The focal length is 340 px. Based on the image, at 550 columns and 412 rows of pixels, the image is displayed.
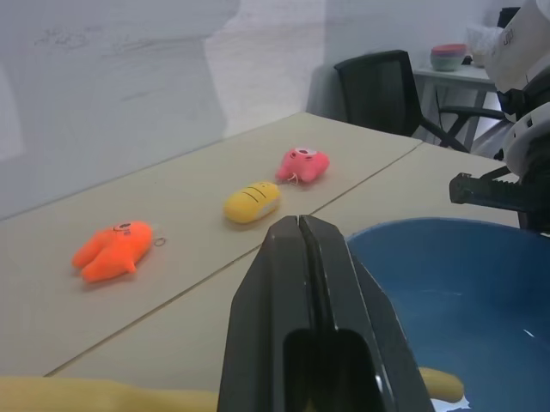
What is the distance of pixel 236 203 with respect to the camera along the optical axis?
46.1cm

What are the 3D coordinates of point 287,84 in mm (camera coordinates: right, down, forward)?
(32, -316, 869)

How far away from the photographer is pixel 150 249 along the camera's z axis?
1.452 feet

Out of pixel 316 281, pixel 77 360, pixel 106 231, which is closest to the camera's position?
pixel 316 281

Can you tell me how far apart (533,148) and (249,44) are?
2.251 ft

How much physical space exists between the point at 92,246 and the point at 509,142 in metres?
0.424

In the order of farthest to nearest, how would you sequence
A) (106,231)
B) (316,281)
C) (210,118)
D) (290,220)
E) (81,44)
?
1. (210,118)
2. (81,44)
3. (106,231)
4. (290,220)
5. (316,281)

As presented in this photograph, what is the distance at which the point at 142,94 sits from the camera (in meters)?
0.634

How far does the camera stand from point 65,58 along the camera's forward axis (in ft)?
1.764

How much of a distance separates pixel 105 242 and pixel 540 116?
0.422 m

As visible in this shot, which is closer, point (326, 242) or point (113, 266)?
point (326, 242)

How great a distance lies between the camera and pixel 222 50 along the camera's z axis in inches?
27.99

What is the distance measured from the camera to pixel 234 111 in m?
0.781

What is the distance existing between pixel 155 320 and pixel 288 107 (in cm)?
68.9

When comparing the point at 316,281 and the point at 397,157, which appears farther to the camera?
the point at 397,157

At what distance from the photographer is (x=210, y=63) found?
2.304 ft

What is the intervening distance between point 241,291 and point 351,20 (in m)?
1.028

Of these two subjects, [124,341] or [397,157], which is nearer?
[124,341]

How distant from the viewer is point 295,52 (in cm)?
85.1

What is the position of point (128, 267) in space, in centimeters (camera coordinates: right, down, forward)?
(-17.1, 7.0, 39.3)

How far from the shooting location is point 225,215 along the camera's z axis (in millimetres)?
472

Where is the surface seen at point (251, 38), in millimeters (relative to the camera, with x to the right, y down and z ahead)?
(-53, -380, 755)

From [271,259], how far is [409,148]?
0.712m
